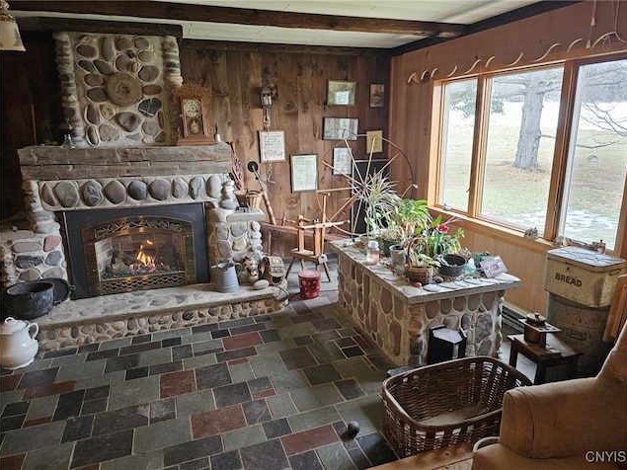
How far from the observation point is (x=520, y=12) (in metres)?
3.31

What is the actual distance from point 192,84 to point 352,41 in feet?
6.59

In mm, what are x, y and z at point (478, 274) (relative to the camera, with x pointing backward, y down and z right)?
(-2859, 269, 1138)

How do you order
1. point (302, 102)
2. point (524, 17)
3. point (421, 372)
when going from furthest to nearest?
point (302, 102)
point (524, 17)
point (421, 372)

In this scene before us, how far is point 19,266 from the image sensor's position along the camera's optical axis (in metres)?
3.30

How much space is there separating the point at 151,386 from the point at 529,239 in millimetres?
3116

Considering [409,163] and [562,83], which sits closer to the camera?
[562,83]

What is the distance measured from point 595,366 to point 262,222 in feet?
11.2

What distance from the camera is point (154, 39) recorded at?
3614 millimetres

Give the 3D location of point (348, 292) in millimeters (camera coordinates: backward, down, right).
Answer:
(-3653, 509, 305)

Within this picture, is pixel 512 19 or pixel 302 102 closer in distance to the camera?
pixel 512 19

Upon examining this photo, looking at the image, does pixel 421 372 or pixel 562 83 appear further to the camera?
pixel 562 83

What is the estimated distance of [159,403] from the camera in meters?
2.52

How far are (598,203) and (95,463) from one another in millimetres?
3591

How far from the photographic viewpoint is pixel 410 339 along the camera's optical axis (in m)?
2.70

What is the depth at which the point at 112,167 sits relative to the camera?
11.3 ft

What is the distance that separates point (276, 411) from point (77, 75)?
10.2 feet

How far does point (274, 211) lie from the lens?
16.7 ft

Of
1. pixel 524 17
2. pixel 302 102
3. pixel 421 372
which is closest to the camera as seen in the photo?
pixel 421 372

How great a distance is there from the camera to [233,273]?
3.73 m

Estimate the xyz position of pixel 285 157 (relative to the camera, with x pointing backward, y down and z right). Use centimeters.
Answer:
(-496, -93, -33)

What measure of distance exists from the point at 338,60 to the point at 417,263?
10.3 ft

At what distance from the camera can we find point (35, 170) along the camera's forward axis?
3284 mm
